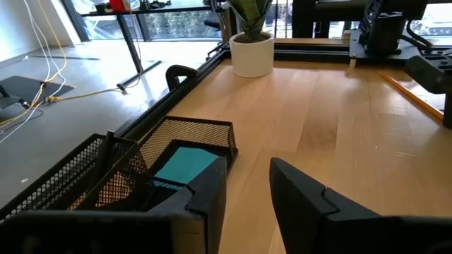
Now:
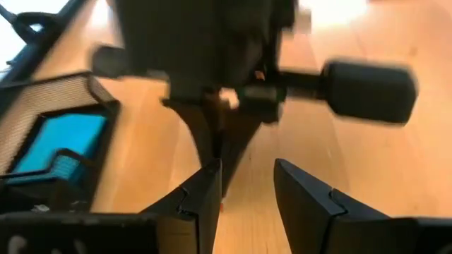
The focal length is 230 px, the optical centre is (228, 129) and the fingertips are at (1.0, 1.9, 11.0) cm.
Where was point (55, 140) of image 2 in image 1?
[182, 163]
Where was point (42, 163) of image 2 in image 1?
[169, 176]
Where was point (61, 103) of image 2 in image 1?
[194, 137]
